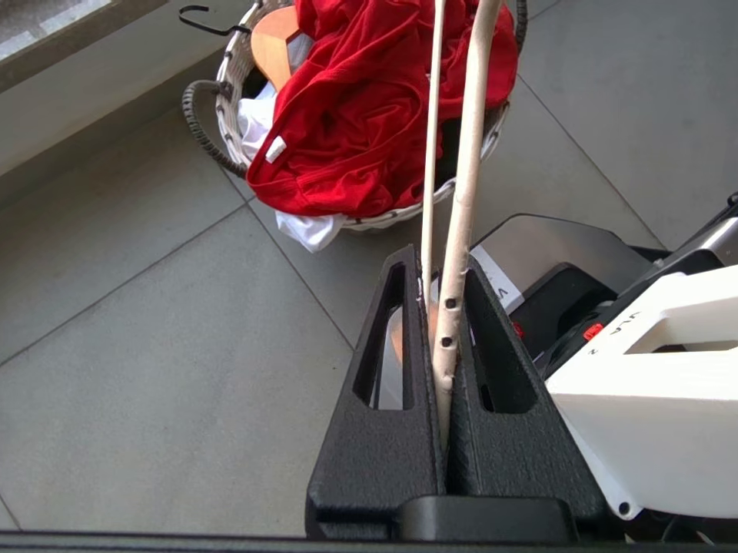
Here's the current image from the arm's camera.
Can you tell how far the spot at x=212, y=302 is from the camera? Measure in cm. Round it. 92 centimetres
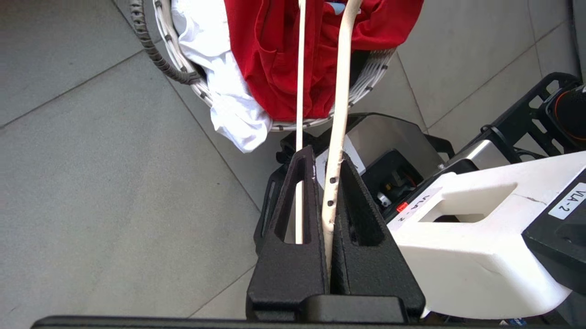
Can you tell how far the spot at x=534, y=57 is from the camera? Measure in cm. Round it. 115 centimetres
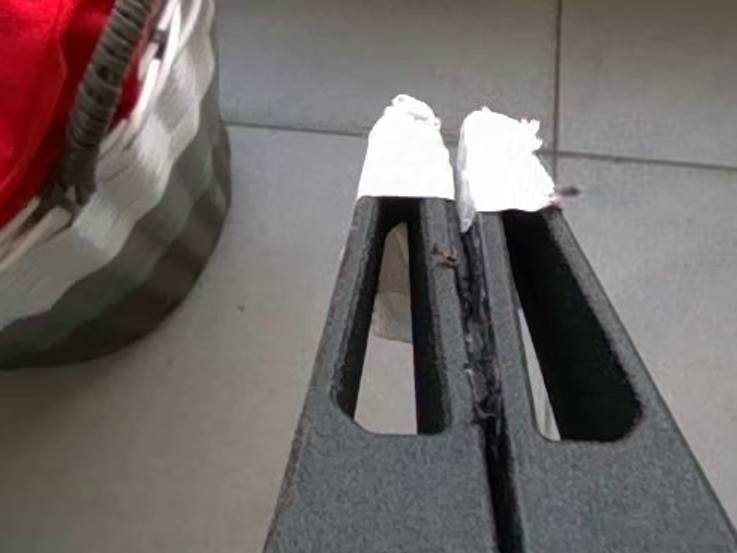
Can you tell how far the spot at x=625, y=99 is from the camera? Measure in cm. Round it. 76 centimetres
